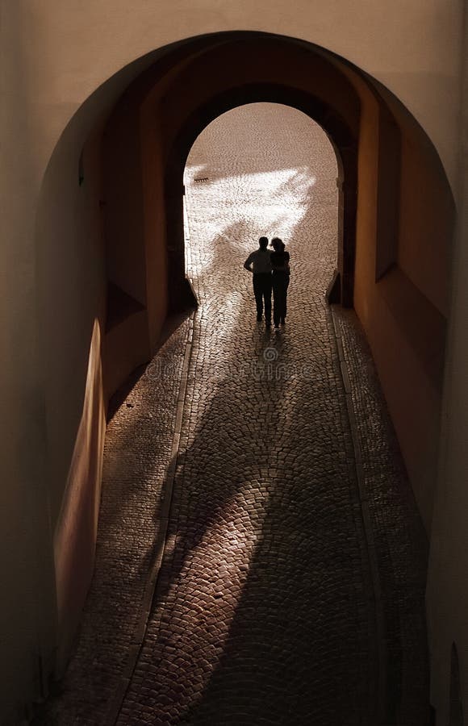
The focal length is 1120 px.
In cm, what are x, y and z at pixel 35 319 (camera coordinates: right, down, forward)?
(-128, -28, 724)

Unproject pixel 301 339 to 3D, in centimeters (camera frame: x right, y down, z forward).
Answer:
(85, -30, 1417)

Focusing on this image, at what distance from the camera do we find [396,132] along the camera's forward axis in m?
12.8

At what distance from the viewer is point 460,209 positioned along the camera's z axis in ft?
23.5

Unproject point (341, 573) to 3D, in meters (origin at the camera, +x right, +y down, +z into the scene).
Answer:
(0.89, 1.75, 9.30)

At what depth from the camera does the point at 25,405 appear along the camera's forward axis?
7.38 meters

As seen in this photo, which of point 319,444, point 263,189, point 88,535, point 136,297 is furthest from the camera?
point 263,189

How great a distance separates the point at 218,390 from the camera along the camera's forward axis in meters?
12.6

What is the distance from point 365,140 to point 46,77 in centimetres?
745

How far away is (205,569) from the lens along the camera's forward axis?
9516mm

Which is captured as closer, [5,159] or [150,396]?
[5,159]

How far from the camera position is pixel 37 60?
7168 millimetres

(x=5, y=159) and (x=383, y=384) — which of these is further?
(x=383, y=384)

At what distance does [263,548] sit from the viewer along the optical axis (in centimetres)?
973

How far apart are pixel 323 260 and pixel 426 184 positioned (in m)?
6.44

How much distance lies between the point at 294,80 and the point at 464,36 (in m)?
7.46

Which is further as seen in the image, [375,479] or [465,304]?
[375,479]

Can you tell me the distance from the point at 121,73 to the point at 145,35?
410 mm

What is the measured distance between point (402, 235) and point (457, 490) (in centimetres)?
583

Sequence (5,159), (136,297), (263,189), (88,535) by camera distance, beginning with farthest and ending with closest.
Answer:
(263,189), (136,297), (88,535), (5,159)

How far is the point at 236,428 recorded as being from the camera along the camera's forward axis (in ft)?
38.7

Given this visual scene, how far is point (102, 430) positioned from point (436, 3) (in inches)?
225

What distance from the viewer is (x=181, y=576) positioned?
9453 mm
